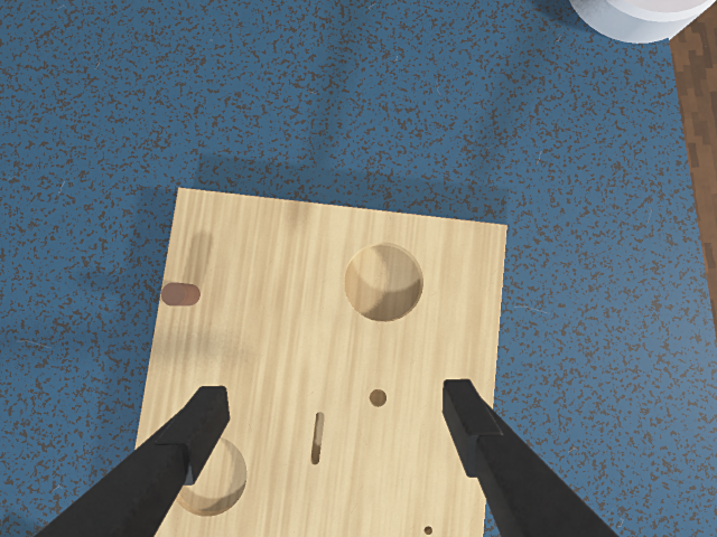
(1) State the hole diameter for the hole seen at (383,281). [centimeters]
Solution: about 4cm
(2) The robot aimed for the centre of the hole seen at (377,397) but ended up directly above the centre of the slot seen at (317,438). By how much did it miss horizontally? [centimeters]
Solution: about 4cm
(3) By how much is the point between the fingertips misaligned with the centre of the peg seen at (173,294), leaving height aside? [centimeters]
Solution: about 9cm
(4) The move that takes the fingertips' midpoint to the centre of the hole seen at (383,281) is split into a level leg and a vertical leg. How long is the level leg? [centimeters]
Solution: about 5cm
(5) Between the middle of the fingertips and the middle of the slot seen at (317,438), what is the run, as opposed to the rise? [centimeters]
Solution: about 4cm
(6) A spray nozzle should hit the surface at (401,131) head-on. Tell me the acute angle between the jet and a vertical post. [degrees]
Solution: about 0°
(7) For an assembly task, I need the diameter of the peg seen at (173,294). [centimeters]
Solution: about 1cm
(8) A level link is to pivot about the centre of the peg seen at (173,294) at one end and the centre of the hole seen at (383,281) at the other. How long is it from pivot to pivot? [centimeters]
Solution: about 10cm
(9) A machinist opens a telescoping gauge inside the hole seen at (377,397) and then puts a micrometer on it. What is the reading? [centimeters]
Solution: about 1cm
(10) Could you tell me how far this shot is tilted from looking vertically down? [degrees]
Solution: about 5°
